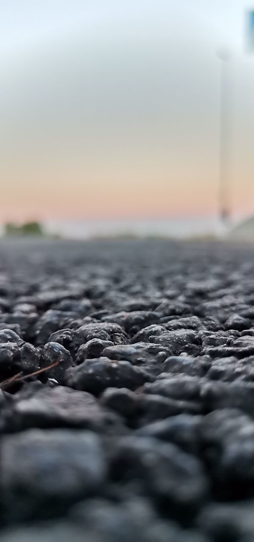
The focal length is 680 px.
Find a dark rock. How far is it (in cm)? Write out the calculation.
Location: (55, 410)
Edge pixels: (9, 410), (101, 410)
Span in pixels = 101 - 9 = 92 px
Actual span ≈ 1.2 cm
Depth = focal length × actual span / span in pixels = 680 × 1.2 / 92 = 8.9 cm
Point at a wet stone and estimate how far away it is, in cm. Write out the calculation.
Location: (106, 375)
Edge pixels: (65, 377), (150, 375)
Span in pixels = √((150 - 65)² + (377 - 375)²) = 85 px
Actual span ≈ 1.2 cm
Depth = focal length × actual span / span in pixels = 680 × 1.2 / 85 = 9.6 cm
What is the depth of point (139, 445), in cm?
8.0
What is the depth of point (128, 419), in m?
0.09
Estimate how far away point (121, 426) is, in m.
0.08
